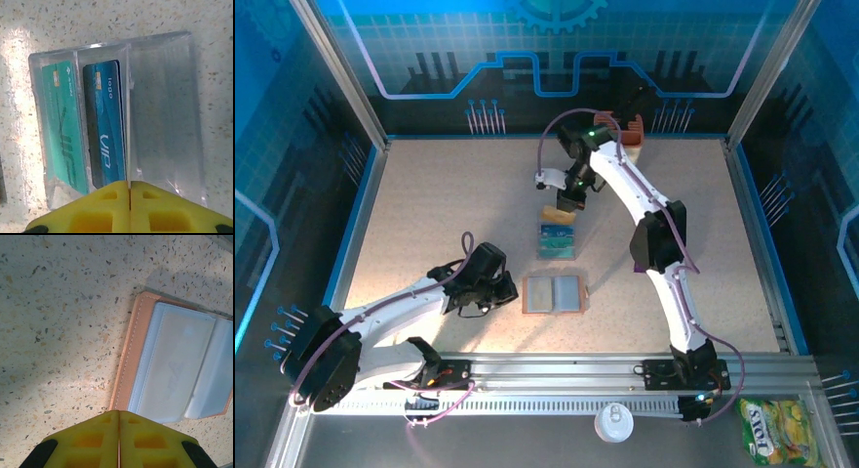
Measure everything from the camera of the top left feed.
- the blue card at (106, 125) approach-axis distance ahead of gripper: 7 cm
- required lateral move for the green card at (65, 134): left
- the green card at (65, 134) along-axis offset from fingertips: 9 cm
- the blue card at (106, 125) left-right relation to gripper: left
